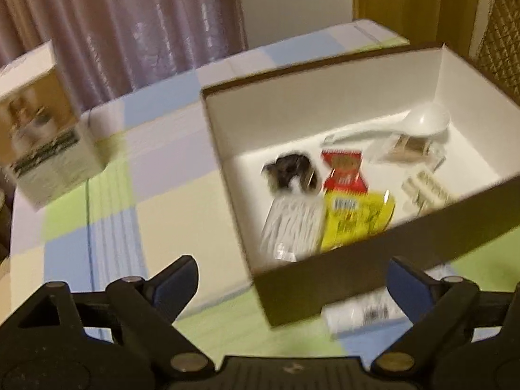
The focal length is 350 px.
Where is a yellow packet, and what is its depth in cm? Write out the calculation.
Position in the image: (355, 217)
Edges: (326, 220), (389, 221)
Apparent span = √((389 − 326)² + (221 − 220)²) = 63 px
Physical span ≈ 6.9 cm
Depth = focal length × physical span / apparent span = 350 × 6.9 / 63 = 38.3 cm
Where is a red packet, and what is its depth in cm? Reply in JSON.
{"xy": [345, 163], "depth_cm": 41.2}
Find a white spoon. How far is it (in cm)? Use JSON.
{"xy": [426, 118], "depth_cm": 46.5}
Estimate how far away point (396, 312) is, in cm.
29.3
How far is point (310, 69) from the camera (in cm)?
41.0
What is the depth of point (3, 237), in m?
1.056
